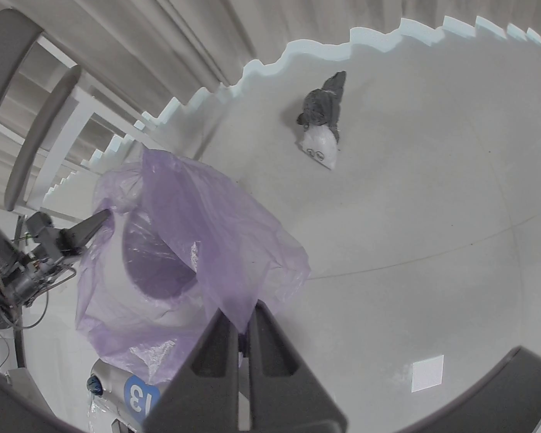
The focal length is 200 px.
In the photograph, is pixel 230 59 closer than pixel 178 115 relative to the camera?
Yes

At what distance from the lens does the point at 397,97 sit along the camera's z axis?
46.0 cm

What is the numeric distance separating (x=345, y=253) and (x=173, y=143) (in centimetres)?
69.9

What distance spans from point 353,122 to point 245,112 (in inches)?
13.61

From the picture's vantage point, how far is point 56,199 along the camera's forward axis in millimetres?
1047

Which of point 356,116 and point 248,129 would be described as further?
point 248,129

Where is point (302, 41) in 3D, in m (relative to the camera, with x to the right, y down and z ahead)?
(0.141, -0.639, 0.582)

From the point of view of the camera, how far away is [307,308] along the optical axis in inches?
16.77

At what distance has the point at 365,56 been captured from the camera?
519mm

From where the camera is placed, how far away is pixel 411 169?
418 mm

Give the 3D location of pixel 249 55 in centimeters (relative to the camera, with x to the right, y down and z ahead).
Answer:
(-6.0, -59.6, 60.1)

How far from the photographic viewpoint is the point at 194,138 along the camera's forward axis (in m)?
0.658

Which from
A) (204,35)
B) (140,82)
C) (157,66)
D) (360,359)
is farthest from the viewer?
(140,82)

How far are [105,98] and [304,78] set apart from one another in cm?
80.8

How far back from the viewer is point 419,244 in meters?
0.381

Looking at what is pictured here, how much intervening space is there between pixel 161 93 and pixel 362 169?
0.833m

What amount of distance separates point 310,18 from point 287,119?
36.9 cm

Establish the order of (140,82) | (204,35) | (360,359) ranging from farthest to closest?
(140,82), (204,35), (360,359)

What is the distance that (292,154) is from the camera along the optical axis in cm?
52.4

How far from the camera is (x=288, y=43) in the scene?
0.584 metres

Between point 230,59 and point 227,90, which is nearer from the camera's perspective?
point 230,59

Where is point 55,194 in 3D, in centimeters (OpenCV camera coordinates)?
(-177.1, -13.9, 107.9)

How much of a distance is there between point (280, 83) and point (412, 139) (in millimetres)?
447
